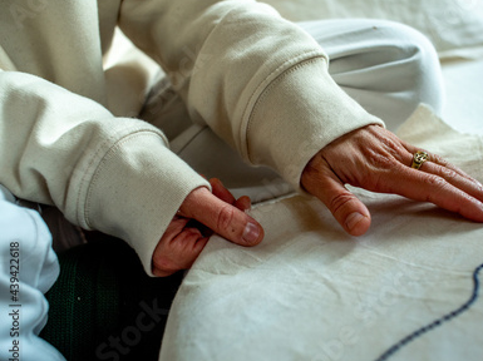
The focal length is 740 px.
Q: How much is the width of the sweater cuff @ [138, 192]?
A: about 0.088 m
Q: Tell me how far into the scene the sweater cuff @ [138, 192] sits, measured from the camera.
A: about 0.609 m
